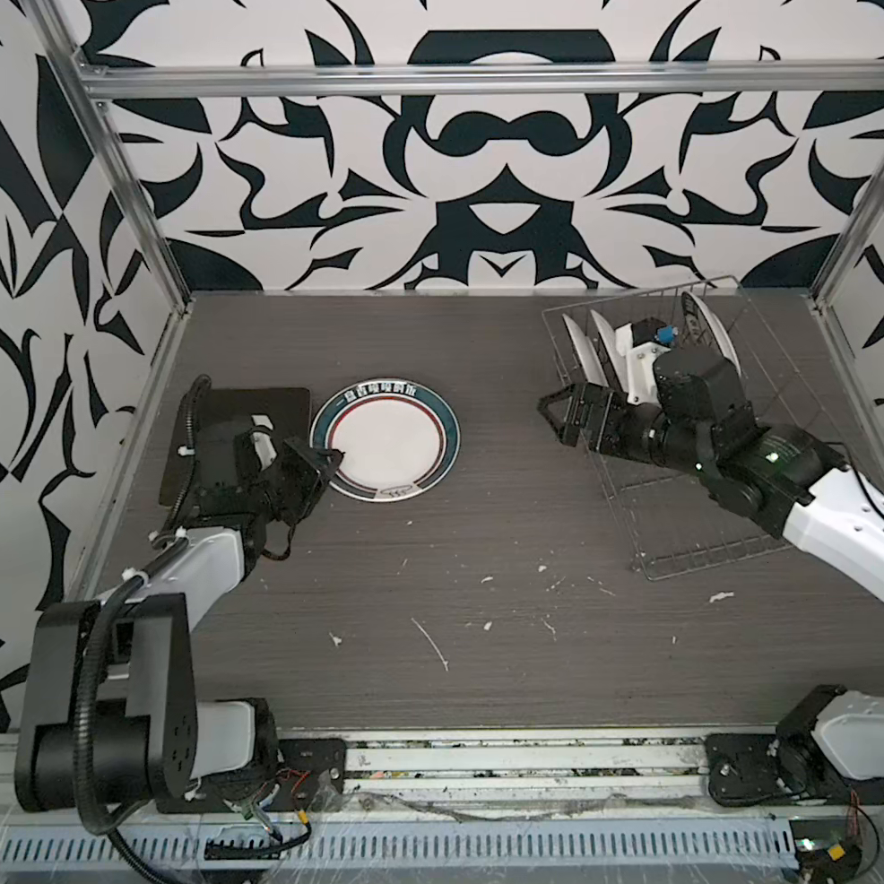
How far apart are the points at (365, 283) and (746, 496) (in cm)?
88.5
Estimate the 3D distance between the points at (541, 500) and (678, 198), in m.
0.563
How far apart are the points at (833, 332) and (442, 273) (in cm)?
73.3
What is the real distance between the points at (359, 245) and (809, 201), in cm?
77.6
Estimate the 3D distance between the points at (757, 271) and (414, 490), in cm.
78.0
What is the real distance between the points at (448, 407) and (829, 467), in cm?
53.4
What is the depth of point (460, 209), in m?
1.154
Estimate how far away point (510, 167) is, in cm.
110.1
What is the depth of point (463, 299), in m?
1.300
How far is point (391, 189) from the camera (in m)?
1.125
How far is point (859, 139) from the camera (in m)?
1.054
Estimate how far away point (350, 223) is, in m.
1.176
